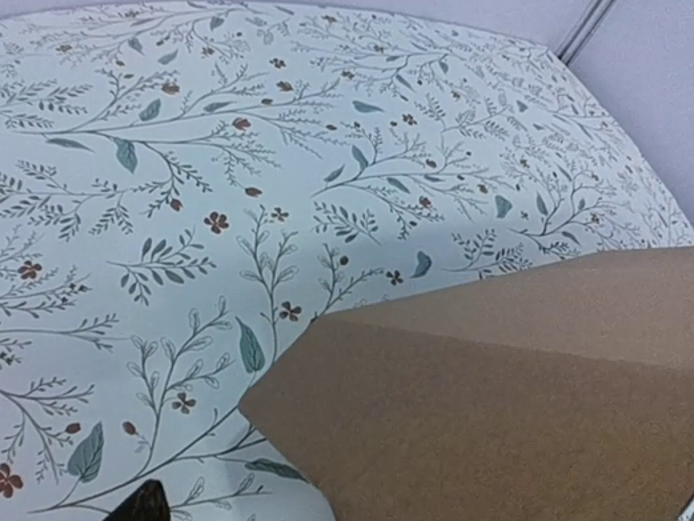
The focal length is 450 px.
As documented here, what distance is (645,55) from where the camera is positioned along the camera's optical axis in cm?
65.1

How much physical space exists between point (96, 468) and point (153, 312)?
9.6 cm

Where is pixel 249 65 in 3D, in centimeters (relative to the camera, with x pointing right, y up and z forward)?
(-9.2, 18.8, 40.5)

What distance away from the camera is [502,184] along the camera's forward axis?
434 millimetres

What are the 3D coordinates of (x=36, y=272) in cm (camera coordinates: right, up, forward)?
(-18.8, -0.6, 23.2)

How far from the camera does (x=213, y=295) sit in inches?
10.51

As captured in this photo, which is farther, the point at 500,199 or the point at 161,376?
the point at 500,199

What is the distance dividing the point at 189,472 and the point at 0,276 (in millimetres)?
165

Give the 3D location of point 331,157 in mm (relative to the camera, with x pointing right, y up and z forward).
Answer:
(-13, 84, 367)

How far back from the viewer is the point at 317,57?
449mm

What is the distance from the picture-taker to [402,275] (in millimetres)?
325

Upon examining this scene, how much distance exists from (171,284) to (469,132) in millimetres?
348

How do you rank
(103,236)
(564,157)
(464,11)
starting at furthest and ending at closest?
(464,11), (564,157), (103,236)

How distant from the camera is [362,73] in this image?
45.9 centimetres

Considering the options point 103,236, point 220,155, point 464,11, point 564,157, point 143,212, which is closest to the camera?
point 103,236

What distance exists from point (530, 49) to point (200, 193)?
0.679m

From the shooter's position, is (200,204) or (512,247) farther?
(512,247)

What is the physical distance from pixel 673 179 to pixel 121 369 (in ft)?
2.722

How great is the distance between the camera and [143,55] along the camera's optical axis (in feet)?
1.209

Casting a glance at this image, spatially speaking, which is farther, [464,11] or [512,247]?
[464,11]

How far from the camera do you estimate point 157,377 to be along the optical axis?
22.8cm

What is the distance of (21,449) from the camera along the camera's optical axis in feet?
0.585

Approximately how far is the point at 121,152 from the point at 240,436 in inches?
8.62
